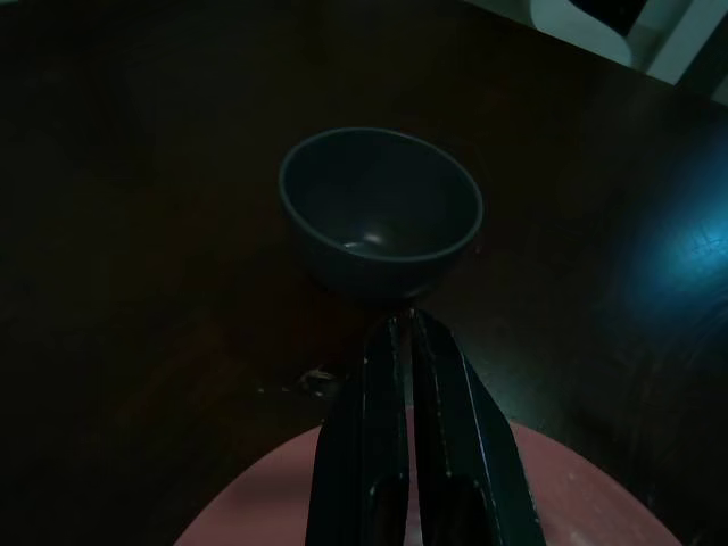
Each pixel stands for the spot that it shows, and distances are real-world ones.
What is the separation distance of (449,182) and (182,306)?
168mm

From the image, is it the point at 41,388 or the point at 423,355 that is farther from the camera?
the point at 41,388

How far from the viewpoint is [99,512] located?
0.604 feet

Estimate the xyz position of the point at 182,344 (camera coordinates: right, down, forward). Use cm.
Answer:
(-9.6, 4.0, 23.8)

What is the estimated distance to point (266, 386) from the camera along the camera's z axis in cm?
22.8

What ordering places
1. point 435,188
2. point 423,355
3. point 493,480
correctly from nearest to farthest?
point 493,480
point 423,355
point 435,188

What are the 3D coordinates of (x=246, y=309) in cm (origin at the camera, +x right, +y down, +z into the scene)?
(-6.8, 2.4, 25.7)

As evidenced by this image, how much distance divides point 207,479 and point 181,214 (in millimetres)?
168

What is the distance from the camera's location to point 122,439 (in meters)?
0.20

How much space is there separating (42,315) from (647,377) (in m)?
0.33

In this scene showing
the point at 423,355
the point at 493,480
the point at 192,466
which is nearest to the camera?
the point at 493,480

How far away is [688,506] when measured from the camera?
21.7 cm

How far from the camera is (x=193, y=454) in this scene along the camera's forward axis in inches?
7.95

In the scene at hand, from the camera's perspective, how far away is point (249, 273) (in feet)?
0.90

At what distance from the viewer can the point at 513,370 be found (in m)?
0.26

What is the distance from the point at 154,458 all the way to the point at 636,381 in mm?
253

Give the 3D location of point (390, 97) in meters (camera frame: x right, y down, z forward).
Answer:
(0.021, -0.163, 0.443)

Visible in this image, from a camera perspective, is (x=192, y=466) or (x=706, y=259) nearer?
(x=192, y=466)

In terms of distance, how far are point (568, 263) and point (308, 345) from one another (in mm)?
191

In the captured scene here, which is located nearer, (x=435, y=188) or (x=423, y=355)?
(x=423, y=355)

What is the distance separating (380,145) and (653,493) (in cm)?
22.8

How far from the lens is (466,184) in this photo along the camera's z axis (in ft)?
0.87

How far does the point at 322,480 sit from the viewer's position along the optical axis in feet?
0.22
